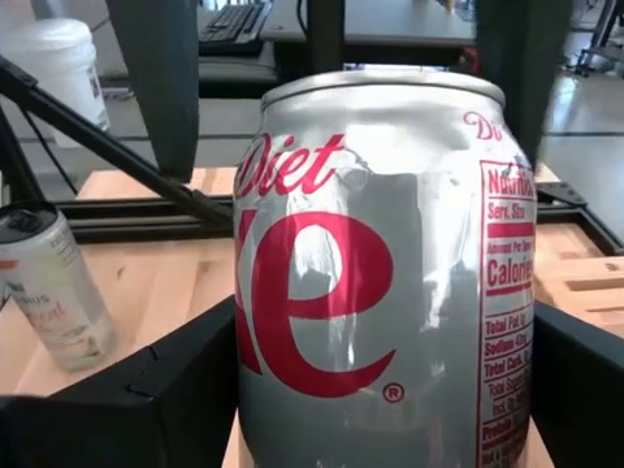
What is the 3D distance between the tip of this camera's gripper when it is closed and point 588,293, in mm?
217

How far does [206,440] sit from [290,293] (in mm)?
31

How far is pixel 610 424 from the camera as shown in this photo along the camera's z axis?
0.212 feet

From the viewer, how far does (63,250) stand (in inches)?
14.10

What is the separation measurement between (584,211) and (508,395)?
1.999 ft

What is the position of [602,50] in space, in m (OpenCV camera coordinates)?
(2.779, -1.759, 3.801)

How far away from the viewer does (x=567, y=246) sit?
54.2 cm

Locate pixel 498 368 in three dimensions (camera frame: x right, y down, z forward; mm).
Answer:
(34, 24, 74)

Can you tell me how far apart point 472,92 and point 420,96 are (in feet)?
0.037

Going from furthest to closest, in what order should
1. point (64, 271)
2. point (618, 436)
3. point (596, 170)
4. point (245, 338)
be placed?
point (596, 170), point (64, 271), point (245, 338), point (618, 436)

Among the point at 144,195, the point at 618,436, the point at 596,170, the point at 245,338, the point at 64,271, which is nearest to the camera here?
the point at 618,436

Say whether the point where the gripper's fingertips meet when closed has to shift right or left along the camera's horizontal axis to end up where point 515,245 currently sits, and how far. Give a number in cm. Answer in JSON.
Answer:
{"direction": "right", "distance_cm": 1.9}

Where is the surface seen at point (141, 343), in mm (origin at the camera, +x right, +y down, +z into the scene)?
(-169, 110, 431)

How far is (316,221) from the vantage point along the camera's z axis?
7.3 cm

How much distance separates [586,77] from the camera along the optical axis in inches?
147.60

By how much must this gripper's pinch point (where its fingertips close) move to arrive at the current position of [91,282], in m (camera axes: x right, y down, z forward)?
(-0.219, 0.025, 0.292)

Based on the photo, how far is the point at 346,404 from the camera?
0.072m

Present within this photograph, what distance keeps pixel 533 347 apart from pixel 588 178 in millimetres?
2784

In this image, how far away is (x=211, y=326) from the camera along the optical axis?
85 mm

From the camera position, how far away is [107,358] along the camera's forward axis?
420mm

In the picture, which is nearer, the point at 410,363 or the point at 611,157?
the point at 410,363

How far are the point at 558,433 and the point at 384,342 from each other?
0.140 feet

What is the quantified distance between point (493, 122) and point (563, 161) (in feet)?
9.539

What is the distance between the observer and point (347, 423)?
0.073 m

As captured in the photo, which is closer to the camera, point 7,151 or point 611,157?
point 7,151

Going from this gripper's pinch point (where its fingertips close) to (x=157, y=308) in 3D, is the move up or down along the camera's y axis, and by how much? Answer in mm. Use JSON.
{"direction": "down", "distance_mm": 62}

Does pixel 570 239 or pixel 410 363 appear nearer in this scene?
pixel 410 363
